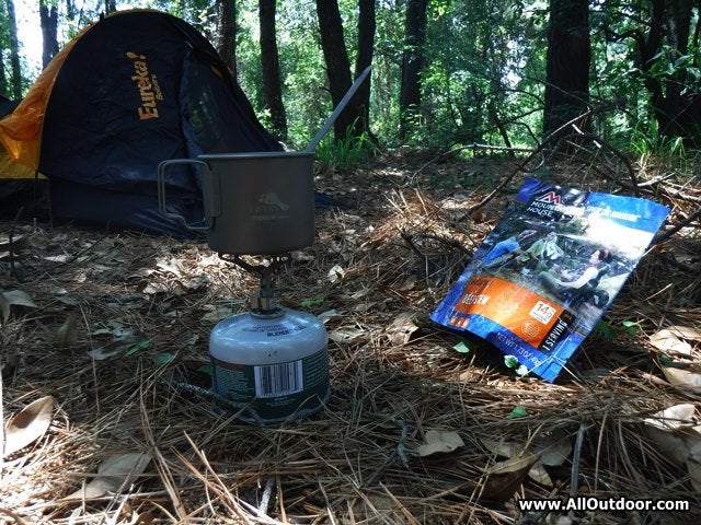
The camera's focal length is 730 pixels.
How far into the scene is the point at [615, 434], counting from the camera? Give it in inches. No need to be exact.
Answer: 24
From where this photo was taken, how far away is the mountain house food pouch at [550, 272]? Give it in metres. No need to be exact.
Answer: 0.78
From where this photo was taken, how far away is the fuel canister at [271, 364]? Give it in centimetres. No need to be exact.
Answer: 66
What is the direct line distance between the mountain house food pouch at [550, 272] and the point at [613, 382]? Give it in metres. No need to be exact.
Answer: 0.14
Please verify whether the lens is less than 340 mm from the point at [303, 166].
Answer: Nope.
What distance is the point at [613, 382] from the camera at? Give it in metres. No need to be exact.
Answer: 0.70
